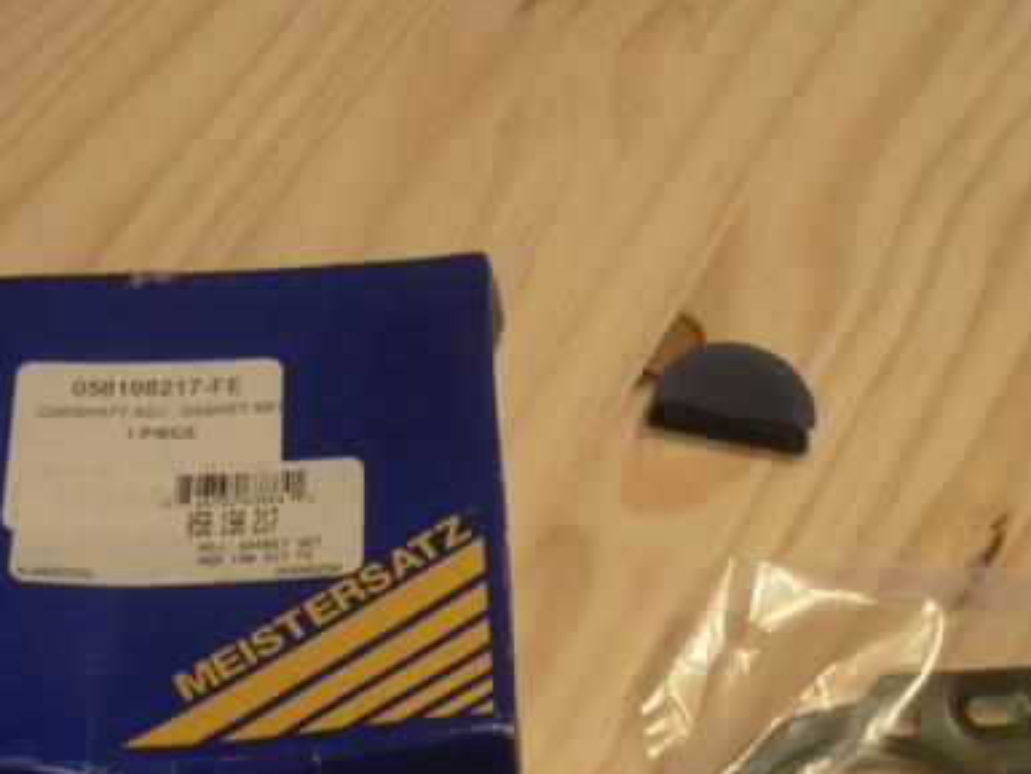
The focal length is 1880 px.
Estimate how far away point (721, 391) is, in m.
0.40
